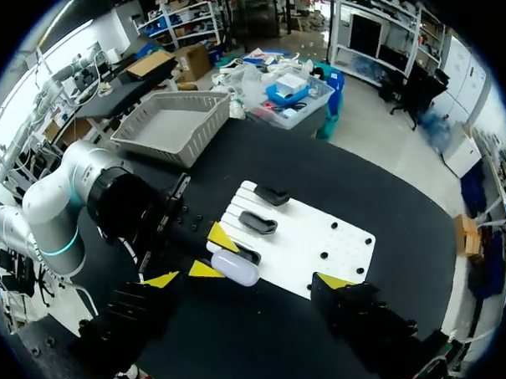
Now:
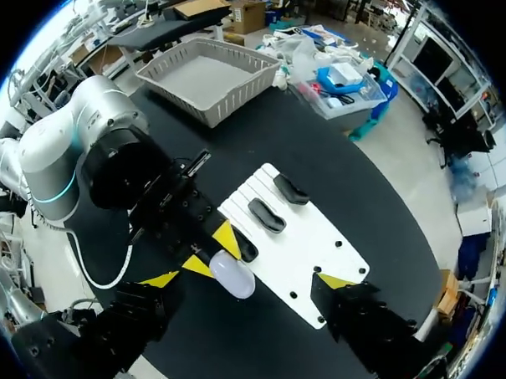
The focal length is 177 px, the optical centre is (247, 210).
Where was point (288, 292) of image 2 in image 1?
[303, 287]
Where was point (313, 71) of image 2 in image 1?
[263, 93]
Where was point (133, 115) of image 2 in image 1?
[120, 164]
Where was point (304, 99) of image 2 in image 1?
[261, 120]
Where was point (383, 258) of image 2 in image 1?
[387, 227]
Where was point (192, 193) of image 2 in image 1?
[182, 209]
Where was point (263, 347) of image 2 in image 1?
[301, 351]
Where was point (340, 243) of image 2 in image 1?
[336, 224]
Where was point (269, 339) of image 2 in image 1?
[304, 340]
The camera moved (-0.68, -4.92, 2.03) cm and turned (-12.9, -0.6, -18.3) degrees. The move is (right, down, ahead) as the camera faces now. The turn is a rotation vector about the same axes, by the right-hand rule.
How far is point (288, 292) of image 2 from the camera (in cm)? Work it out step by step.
In image 1: (303, 287)
Lens distortion: too large to triangulate
Depth by eye ≈ 27.7 cm
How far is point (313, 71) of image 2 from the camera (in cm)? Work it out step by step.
In image 1: (263, 93)
Lens distortion: too large to triangulate
Depth by eye ≈ 56.9 cm
